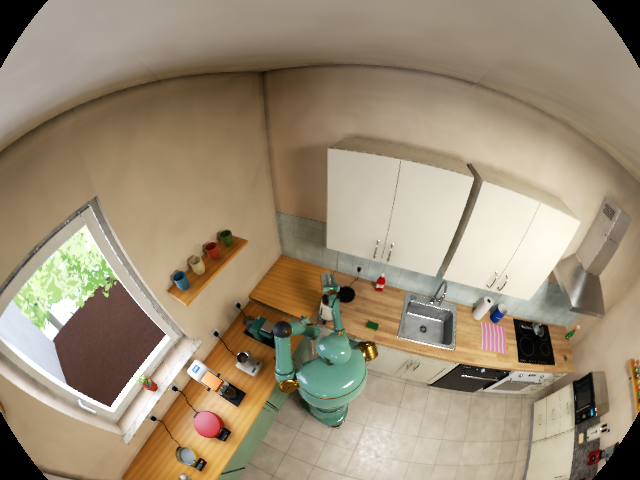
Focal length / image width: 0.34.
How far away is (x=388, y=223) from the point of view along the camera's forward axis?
1251 millimetres

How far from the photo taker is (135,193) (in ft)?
2.475

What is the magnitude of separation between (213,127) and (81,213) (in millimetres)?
881

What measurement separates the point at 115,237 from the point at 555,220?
2354 mm

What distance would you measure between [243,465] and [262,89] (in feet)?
10.289

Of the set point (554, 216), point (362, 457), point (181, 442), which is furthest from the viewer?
point (362, 457)

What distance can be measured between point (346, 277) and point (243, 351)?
1.166 meters

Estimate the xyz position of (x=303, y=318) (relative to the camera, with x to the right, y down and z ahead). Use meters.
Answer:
(-0.104, 0.496, 1.320)

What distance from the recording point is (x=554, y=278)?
112.9 cm

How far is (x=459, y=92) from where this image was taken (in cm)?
88.2

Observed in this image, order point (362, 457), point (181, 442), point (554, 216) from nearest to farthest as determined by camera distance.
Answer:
1. point (554, 216)
2. point (181, 442)
3. point (362, 457)

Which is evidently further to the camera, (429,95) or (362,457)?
(362,457)

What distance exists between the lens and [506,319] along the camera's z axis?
152.6 centimetres

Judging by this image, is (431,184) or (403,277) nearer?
(431,184)

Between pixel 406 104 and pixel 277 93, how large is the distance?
0.905 metres

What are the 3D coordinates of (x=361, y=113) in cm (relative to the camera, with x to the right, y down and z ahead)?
(26.5, -80.8, 121.9)

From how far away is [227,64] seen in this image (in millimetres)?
763

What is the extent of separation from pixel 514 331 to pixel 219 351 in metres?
2.736

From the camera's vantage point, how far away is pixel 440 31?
0.288 meters

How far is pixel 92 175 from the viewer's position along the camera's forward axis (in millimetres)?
518

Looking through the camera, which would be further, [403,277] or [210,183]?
[403,277]

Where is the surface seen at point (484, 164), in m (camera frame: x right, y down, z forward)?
(1.044, -0.479, 1.056)

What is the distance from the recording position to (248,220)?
1678mm
